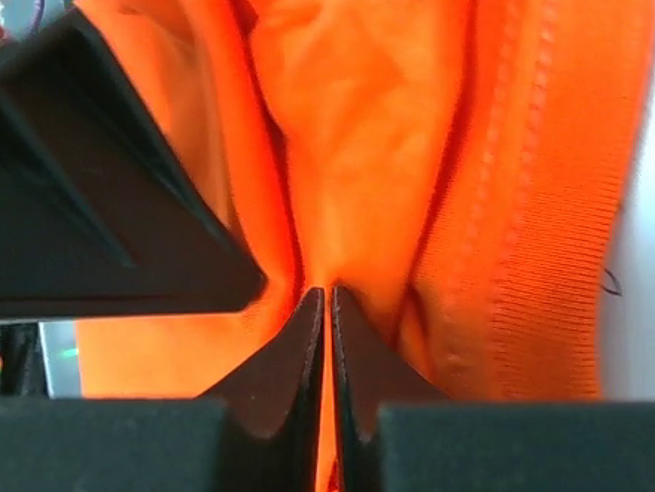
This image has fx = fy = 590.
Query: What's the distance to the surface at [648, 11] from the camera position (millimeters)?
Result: The distance between the lens and the surface at [648, 11] is 81 millimeters.
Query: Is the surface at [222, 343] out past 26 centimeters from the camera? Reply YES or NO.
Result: NO
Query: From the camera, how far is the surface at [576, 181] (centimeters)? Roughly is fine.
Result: In camera coordinates, the surface at [576, 181] has a depth of 9 centimeters.
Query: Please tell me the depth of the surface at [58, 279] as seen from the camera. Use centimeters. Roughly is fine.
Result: Measured from the camera, the surface at [58, 279] is 12 centimeters away.
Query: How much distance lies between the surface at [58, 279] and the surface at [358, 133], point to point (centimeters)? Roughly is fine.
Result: The 3D distance between the surface at [58, 279] and the surface at [358, 133] comes to 7 centimeters.
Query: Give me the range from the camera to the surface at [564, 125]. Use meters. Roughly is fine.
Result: The surface at [564, 125] has a depth from the camera of 0.09 meters.
